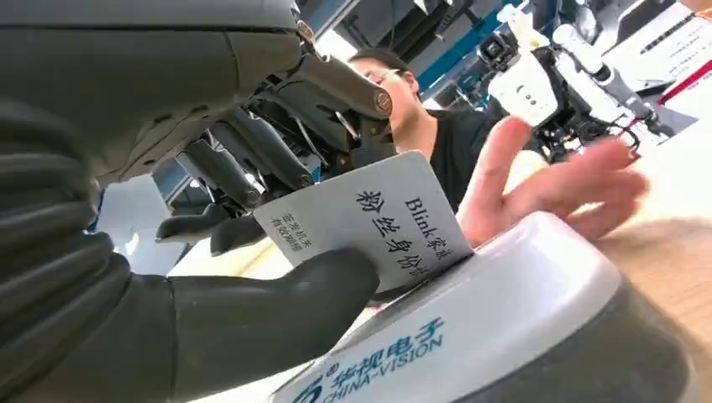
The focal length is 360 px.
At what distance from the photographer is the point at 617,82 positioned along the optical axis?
1.557 meters

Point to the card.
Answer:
[369, 220]

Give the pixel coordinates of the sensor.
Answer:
(504, 310)
